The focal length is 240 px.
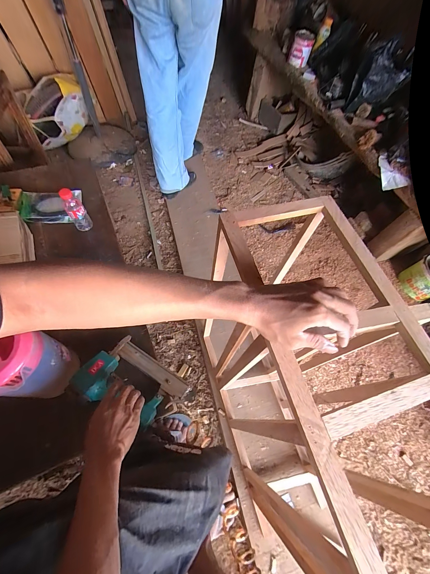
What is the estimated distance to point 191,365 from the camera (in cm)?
97.4

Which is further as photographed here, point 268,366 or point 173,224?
point 173,224

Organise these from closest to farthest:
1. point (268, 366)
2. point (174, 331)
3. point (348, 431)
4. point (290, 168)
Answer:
point (348, 431) < point (268, 366) < point (174, 331) < point (290, 168)

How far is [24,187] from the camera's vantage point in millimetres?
874

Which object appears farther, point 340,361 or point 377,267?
point 340,361

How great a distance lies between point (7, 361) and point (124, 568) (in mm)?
322

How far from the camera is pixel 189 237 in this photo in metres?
1.249

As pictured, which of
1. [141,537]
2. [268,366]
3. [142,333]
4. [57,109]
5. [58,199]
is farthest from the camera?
[57,109]

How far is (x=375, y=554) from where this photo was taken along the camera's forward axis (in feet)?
0.739

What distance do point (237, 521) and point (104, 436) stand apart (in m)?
0.661

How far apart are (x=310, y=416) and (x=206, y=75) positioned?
1.331 m

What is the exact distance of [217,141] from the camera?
5.829ft

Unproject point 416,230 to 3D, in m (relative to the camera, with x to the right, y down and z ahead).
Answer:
(0.850, -0.238, 1.028)

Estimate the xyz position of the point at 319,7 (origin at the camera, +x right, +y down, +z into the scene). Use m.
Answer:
(0.613, -1.633, 1.423)

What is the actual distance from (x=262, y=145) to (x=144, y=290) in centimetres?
182.3

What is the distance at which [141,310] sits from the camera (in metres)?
0.256

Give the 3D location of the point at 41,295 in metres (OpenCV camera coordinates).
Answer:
(-0.157, 0.008, 0.221)

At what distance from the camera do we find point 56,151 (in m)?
1.543

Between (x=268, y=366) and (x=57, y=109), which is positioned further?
(x=57, y=109)

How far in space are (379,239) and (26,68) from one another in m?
1.957

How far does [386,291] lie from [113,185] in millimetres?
1457

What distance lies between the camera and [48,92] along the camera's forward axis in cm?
129.6

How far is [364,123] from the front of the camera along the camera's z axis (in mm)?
1118
